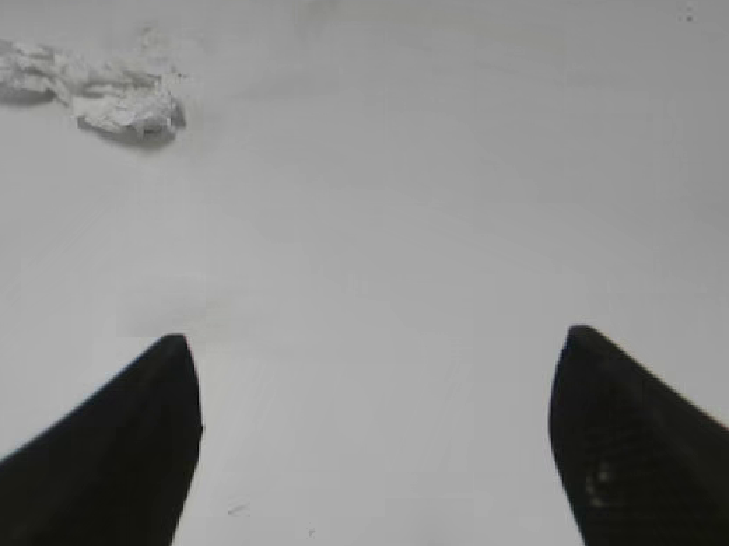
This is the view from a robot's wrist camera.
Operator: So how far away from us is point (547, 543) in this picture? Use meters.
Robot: about 0.299 meters
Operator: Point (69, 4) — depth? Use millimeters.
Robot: about 427 millimeters
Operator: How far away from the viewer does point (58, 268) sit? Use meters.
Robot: about 0.349 meters
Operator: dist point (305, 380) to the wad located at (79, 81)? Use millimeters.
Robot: about 211 millimeters
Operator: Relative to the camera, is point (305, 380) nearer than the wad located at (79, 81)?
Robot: yep
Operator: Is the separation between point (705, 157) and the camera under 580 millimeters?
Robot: yep
